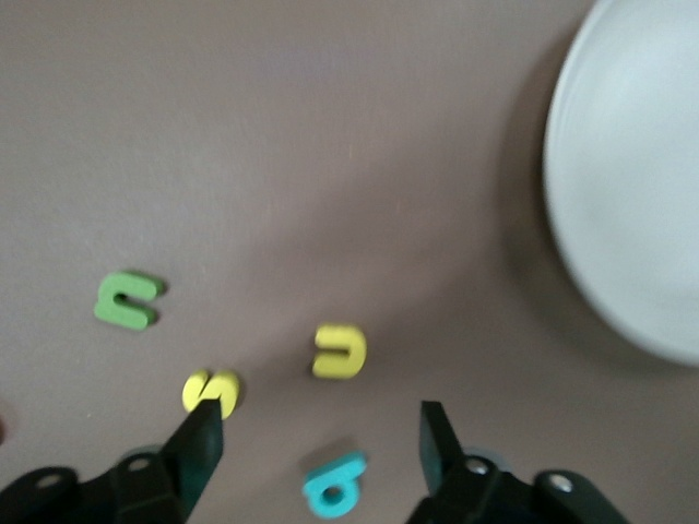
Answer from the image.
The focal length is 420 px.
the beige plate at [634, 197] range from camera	208 mm
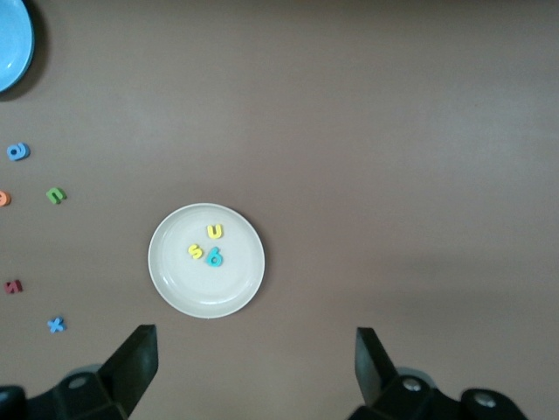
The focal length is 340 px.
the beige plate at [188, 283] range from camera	597 mm
